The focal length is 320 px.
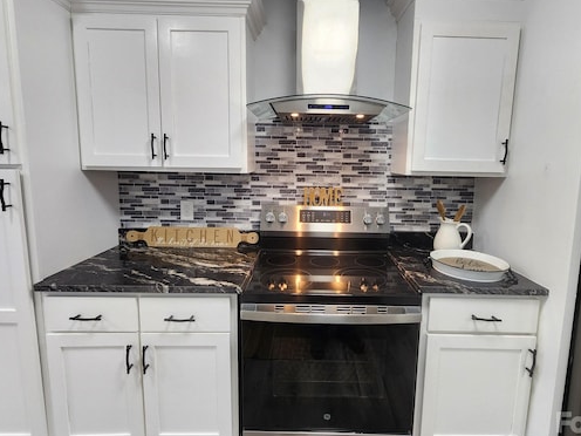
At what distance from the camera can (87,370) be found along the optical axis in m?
1.47

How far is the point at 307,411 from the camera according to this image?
1.47m

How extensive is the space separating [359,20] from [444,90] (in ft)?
1.92

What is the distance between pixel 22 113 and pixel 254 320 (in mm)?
1228

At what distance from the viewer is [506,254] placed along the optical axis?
1602 mm

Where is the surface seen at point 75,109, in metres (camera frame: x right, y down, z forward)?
(-1.04, -0.53, 1.58)

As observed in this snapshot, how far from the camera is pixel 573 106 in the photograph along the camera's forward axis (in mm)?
1132

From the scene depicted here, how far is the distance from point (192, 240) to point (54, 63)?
1.07 metres

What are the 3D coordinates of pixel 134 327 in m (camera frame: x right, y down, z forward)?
(-0.66, 0.46, 1.43)

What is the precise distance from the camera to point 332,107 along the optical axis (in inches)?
56.3

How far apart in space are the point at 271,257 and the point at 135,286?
2.24 feet

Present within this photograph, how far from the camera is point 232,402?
149 centimetres

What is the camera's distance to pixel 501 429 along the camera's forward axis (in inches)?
57.6

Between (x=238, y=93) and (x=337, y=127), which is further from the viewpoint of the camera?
(x=337, y=127)

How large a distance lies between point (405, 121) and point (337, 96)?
0.44 metres

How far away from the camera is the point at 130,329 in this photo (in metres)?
1.43

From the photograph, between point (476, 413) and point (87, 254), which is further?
point (87, 254)

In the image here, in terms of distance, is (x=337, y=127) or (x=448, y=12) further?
(x=337, y=127)

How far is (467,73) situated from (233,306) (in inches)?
60.3

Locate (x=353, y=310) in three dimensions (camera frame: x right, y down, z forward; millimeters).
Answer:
(256, 367, 1317)

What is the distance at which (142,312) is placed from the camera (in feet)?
4.67
